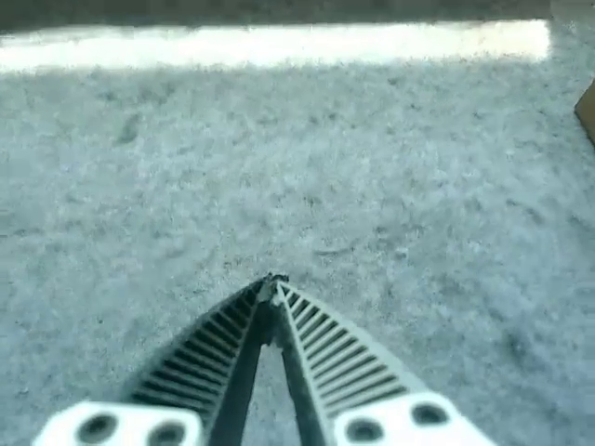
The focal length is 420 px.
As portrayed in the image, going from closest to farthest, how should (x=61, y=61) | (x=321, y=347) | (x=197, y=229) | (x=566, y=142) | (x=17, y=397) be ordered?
(x=321, y=347), (x=17, y=397), (x=197, y=229), (x=566, y=142), (x=61, y=61)

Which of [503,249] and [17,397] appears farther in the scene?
[503,249]

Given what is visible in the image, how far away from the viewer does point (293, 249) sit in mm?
226

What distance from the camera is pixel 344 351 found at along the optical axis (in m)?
0.094

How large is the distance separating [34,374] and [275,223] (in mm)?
133

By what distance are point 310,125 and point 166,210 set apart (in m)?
0.109

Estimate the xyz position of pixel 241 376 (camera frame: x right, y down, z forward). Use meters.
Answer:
(-0.013, 0.035, 0.097)

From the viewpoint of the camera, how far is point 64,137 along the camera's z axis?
0.267 metres

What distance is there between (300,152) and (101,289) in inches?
5.43

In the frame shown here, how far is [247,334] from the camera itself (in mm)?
105

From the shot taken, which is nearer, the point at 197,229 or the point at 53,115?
the point at 197,229

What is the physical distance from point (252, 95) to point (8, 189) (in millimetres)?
161

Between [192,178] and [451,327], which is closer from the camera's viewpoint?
[451,327]

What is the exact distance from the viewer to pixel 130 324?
0.199 m

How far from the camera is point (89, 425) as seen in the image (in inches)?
2.75

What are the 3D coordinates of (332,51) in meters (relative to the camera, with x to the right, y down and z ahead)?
(0.027, -0.134, 0.328)

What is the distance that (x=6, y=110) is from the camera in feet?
0.922

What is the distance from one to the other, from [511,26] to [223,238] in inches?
12.12

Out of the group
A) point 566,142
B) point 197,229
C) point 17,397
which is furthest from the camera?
point 566,142

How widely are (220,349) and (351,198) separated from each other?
0.536ft

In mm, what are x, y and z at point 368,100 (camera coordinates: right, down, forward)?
(50, -86, 296)

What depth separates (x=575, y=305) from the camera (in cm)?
21.5

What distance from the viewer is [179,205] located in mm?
239
